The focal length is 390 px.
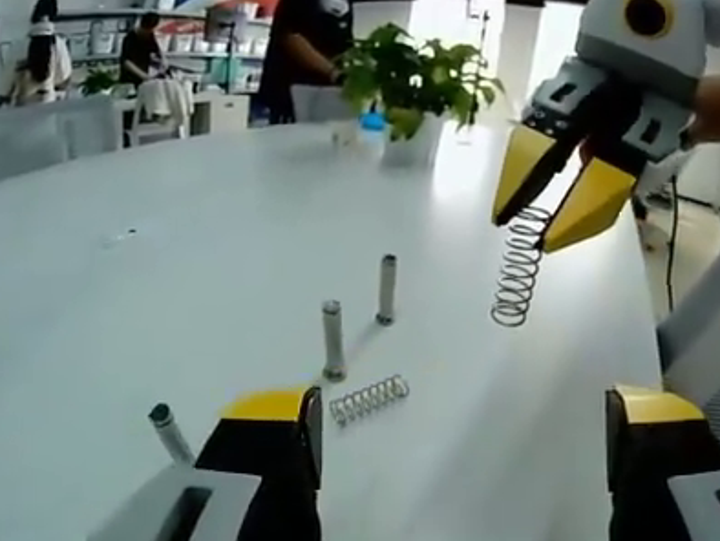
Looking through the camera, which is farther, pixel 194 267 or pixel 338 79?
pixel 338 79

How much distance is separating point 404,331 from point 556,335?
133 millimetres

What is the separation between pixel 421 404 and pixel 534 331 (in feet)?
0.445

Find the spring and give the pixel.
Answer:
(519, 269)

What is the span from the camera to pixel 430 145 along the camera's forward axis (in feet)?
2.673

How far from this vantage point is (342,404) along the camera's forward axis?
9.33 inches

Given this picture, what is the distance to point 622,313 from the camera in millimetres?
328

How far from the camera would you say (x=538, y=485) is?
176mm

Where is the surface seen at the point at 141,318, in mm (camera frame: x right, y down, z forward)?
(-192, 46, 296)

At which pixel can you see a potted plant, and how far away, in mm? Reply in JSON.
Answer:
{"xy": [415, 84], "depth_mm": 749}

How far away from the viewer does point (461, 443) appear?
0.209 m

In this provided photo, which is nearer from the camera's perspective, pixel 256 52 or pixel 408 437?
pixel 408 437

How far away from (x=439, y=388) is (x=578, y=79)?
21.3cm

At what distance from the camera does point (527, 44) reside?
331.4 cm

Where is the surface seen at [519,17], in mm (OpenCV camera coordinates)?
(1608, -2739, 3254)

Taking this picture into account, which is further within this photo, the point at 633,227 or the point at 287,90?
the point at 287,90

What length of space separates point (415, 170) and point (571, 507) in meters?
0.752

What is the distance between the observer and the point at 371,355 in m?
0.284

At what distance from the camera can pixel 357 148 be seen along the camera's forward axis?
0.983m
